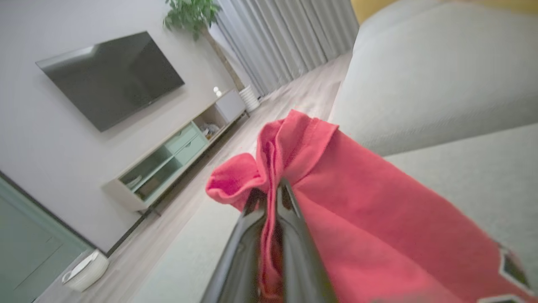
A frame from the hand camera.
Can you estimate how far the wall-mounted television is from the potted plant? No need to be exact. around 1.5 meters
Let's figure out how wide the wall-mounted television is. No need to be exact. around 0.7 meters
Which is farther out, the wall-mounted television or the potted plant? the potted plant
